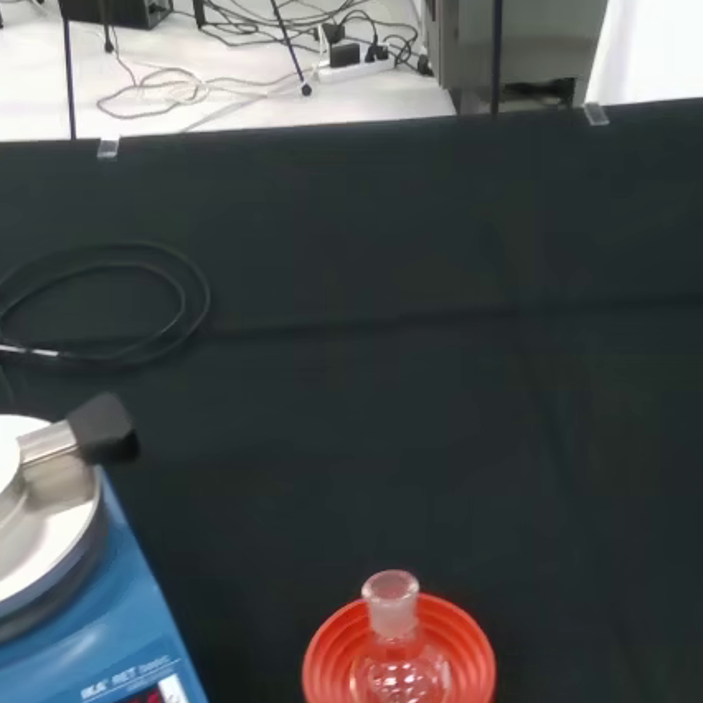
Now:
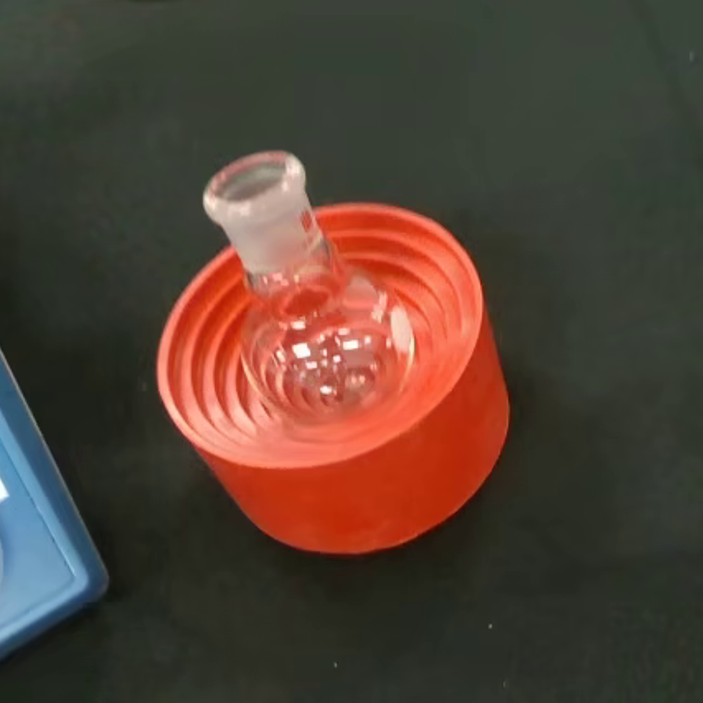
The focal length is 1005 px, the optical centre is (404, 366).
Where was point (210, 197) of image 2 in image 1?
[366, 590]
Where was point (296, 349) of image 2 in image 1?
[388, 679]
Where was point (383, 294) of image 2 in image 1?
[439, 655]
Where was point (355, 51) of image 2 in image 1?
[393, 476]
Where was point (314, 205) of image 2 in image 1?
[367, 576]
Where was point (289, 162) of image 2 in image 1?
[411, 581]
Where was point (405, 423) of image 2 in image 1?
out of view
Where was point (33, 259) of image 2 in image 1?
[178, 585]
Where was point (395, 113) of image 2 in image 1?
[419, 522]
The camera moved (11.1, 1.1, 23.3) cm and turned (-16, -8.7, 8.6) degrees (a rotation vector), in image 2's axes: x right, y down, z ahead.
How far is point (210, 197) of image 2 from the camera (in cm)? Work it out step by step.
In image 1: (366, 590)
Lens distortion: small
With the camera's turn undone = (366, 590) rotated by (16, 8.7, -8.6) degrees = (531, 298)
Shift in x = 531 - 210 = 321 px
Pixels from centre = 531 - 404 = 127 px
Depth = (focal length × move right - pixels from centre × move ahead) / shift = (1005 × 11.1 - 127 × 23.3) / 321 = (11155.5 - 2959.1) / 321 = 8196.4 / 321 = 25.5 cm
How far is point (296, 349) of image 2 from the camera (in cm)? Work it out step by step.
In image 1: (388, 679)
Lens distortion: small
With the camera's turn undone = (388, 679) rotated by (16, 8.7, -8.6) degrees = (564, 379)
Shift in x = 564 - 296 = 268 px
Pixels from centre = 564 - 404 = 160 px
Depth = (focal length × move right - pixels from centre × move ahead) / shift = (1005 × 11.1 - 160 × 23.3) / 268 = (11155.5 - 3728) / 268 = 7427.5 / 268 = 27.7 cm
